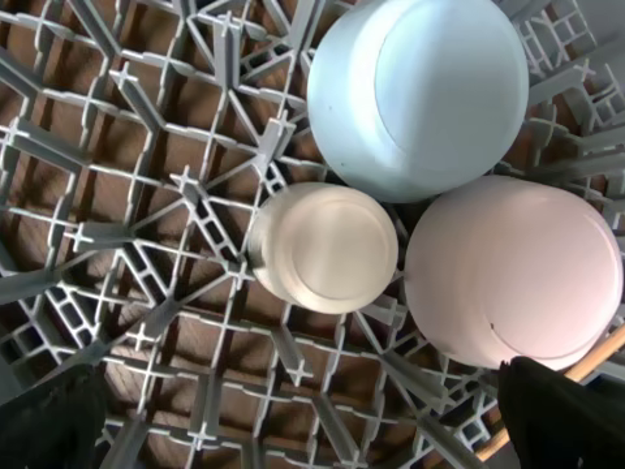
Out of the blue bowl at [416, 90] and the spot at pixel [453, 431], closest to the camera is the blue bowl at [416, 90].
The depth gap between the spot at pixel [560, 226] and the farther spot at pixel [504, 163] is 7.7 cm.
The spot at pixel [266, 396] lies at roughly 27.5 cm from the camera.
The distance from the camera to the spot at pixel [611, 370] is 25.6 cm.
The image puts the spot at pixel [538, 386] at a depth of 7.9 cm.
